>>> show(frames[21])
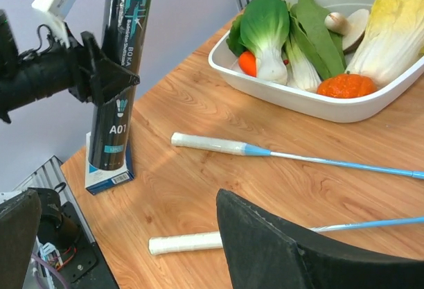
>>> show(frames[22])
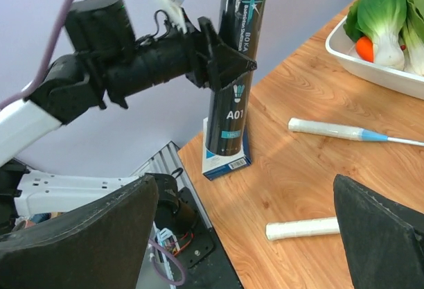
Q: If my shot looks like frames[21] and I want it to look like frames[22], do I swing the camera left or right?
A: left
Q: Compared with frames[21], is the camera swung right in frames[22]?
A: no
